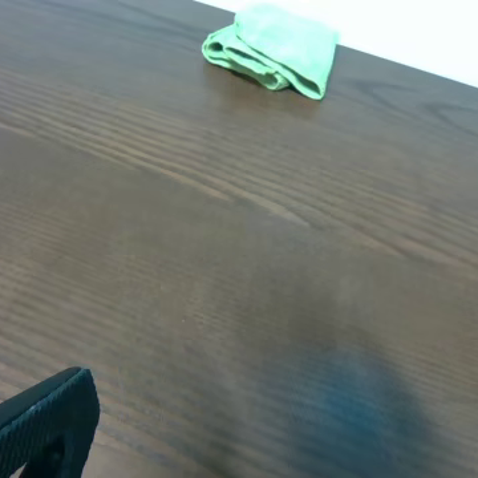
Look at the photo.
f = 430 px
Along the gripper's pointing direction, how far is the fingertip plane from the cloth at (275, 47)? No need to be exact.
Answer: About 0.41 metres along the axis.
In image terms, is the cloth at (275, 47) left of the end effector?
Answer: Yes.
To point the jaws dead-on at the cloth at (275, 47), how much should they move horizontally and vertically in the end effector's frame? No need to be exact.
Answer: It's 0.02 metres left and 0.06 metres up.
